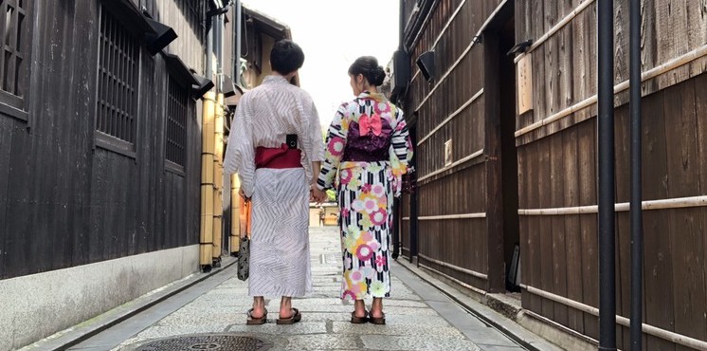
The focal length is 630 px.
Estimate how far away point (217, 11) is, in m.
11.625
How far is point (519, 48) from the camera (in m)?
5.031
